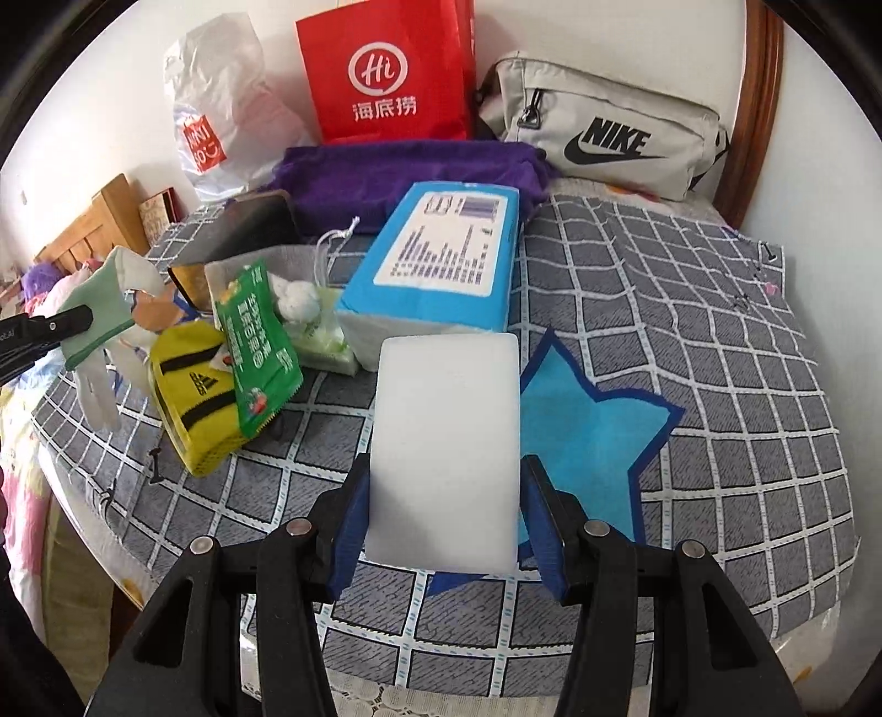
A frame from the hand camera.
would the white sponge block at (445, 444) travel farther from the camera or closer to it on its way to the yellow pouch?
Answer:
farther
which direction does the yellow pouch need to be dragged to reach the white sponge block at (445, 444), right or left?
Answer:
right
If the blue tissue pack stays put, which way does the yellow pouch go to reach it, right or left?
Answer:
right
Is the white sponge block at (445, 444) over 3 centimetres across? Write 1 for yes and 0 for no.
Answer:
1
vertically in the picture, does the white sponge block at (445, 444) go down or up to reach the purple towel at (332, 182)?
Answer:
up
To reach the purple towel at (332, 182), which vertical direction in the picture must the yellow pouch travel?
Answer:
up
